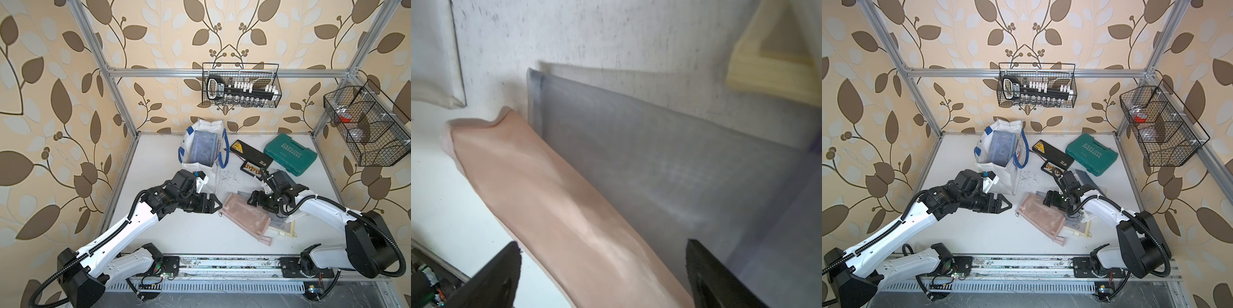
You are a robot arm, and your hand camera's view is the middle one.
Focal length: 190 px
Question: The grey pouch @ (x=661, y=161), left of the hand or right of it?
Answer: Right

Question: How far forward is the grey pouch @ (x=661, y=161), measured from the fingertips along where the gripper points?
Answer: 4.0 centimeters

